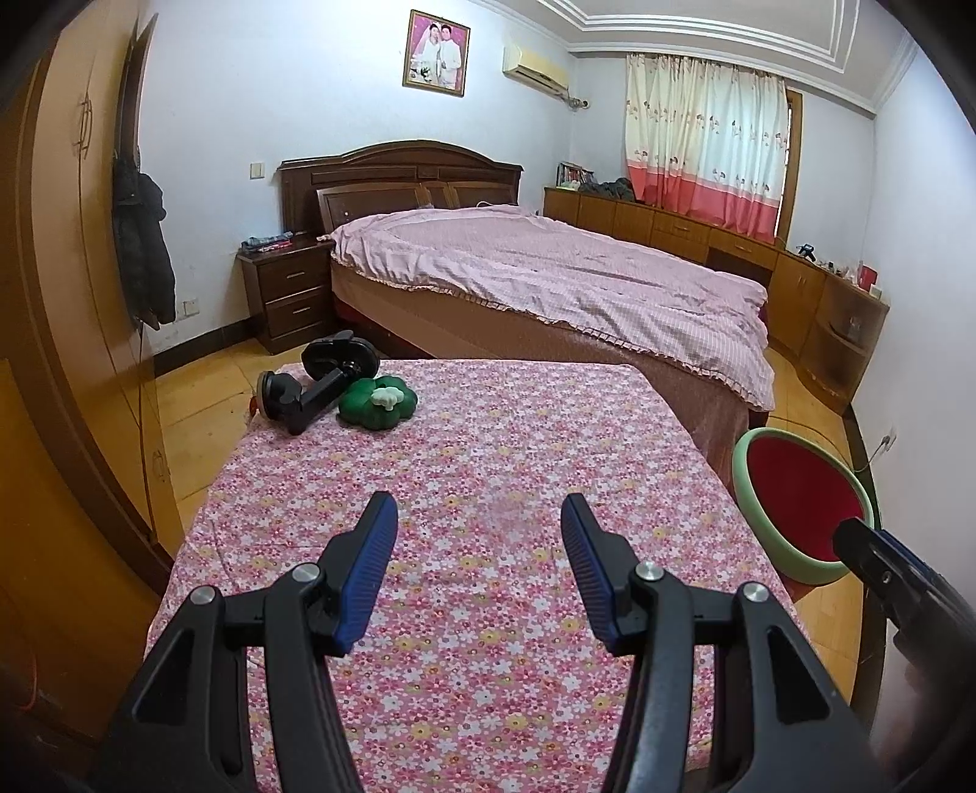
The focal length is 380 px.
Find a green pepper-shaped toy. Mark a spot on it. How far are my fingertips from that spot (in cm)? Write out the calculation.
Where the fingertips would meet: at (482, 501), depth ≈ 13.1 cm
Green pepper-shaped toy: at (381, 403), depth ≈ 40.9 cm
Forward = object depth - fingertip depth = 40.9 - 13.1 = 27.8 cm
Right of the fingertips ≈ -11.3 cm
Down from the fingertips ≈ -3.5 cm
Distance = sqrt(forward^2 + right^2 + down^2) = sqrt(27.8^2 + (-11.3)^2 + (-3.5)^2) = 30.2 cm
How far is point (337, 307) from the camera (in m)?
1.804
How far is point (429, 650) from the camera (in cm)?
21.9
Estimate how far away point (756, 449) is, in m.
0.422
